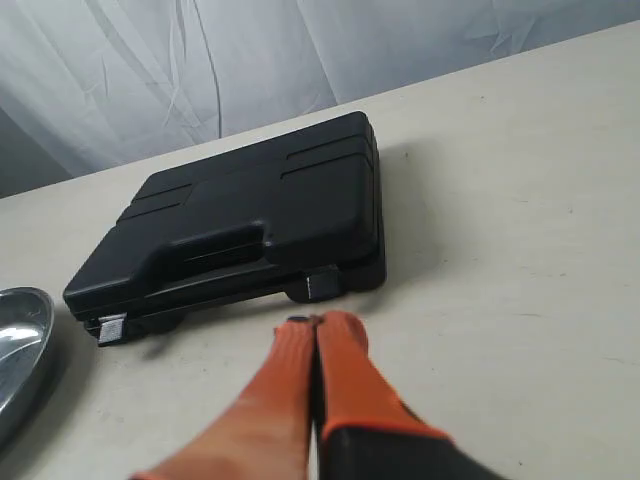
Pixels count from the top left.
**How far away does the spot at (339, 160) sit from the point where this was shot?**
0.432 meters

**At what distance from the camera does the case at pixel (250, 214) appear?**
0.413 meters

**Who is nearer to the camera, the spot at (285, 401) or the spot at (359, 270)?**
the spot at (285, 401)

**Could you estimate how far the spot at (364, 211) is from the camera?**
0.359 meters

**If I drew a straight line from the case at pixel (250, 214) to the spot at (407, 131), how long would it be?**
0.227 meters

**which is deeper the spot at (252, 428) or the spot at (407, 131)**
the spot at (407, 131)

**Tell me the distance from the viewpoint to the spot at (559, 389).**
0.266 meters

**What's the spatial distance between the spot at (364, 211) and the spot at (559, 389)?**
0.164 meters

